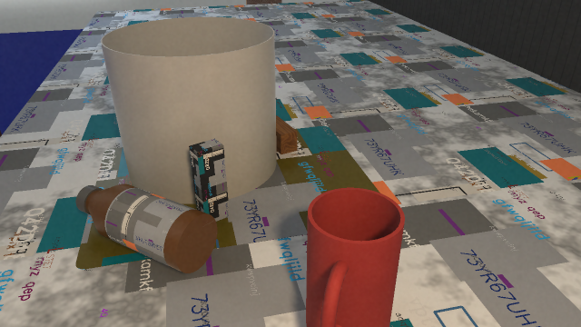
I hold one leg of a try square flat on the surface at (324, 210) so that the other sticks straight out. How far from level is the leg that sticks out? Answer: 0°
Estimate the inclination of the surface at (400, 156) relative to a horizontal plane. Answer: 0°
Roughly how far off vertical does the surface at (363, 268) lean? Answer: 0°
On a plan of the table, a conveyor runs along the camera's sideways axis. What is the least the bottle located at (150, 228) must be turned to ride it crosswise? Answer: 60°
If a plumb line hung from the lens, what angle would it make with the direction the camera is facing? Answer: 61°
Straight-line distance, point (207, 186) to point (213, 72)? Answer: 11.9 cm
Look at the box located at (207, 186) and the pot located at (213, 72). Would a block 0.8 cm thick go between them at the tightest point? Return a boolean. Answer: true
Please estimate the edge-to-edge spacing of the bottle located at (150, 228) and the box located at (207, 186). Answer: 2.5 cm
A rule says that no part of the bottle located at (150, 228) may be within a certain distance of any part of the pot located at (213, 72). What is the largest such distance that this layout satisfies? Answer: 3.8 cm
